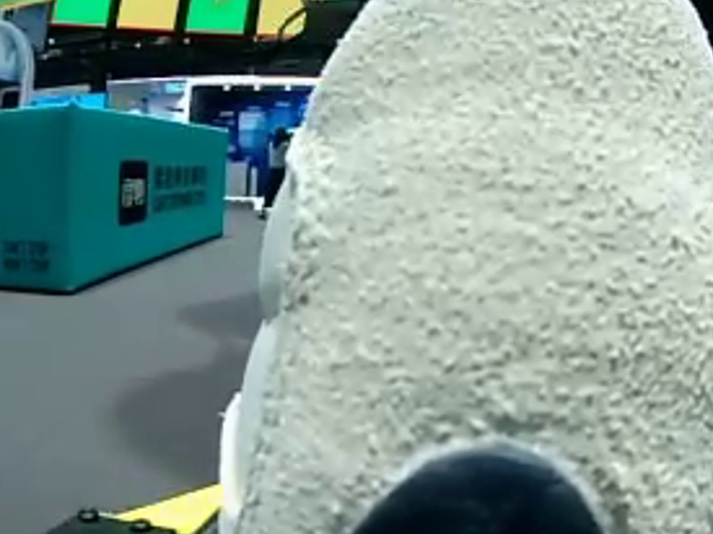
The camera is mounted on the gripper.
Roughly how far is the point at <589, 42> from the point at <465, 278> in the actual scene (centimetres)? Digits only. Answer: 3.6
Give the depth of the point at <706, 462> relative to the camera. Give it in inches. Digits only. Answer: 2.1
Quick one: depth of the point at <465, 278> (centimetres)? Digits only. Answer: 6.2
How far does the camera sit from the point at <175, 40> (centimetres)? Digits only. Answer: 543.5
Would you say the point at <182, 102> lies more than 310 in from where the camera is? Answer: no
